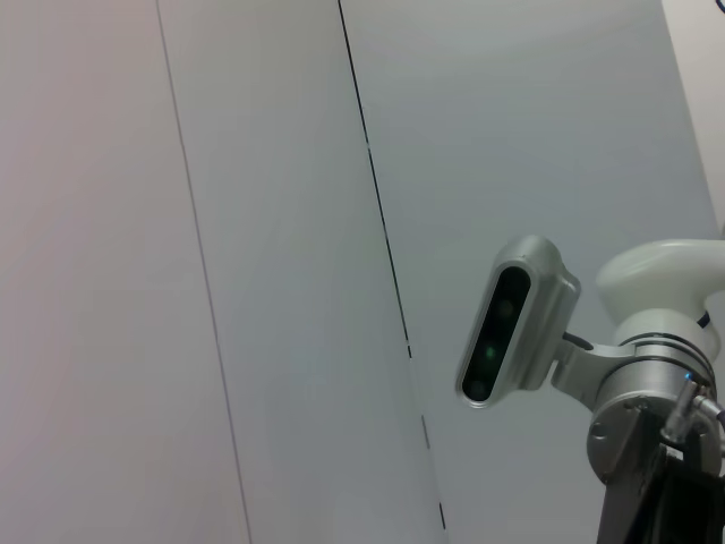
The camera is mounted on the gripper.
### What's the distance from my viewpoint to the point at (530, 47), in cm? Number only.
85.8

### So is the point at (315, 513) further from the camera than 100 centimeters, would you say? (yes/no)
No.

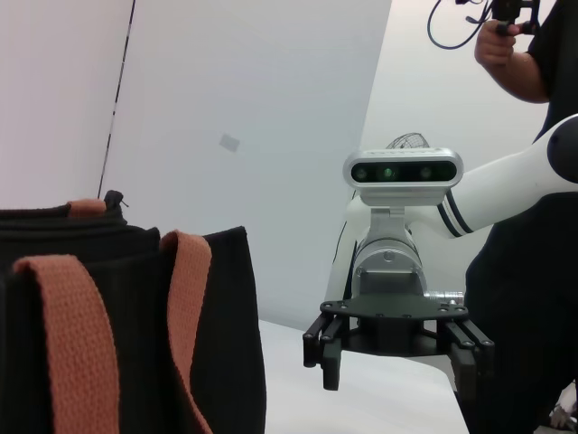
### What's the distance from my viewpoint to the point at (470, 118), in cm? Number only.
208.0

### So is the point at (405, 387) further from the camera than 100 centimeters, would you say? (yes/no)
No.

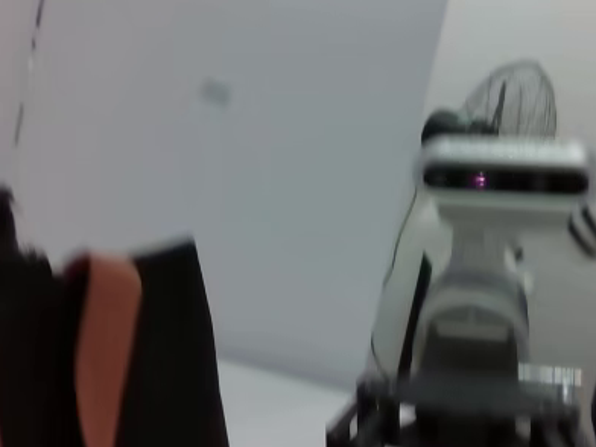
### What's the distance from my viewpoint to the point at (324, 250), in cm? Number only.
93.7

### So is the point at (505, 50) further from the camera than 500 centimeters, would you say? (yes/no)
No.

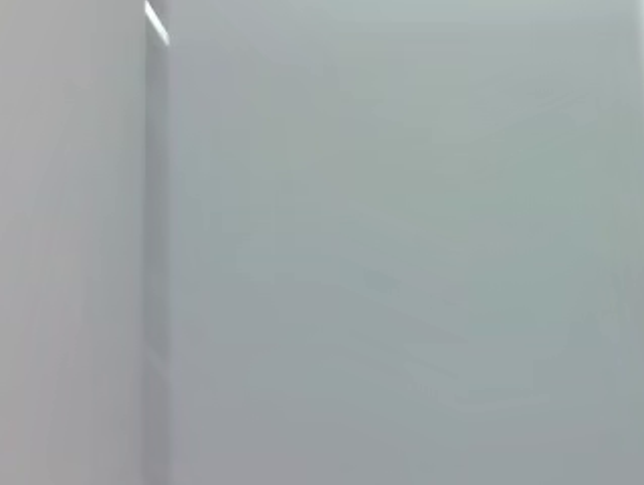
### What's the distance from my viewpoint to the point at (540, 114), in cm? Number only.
91.8

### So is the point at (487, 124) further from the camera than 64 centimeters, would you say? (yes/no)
Yes.

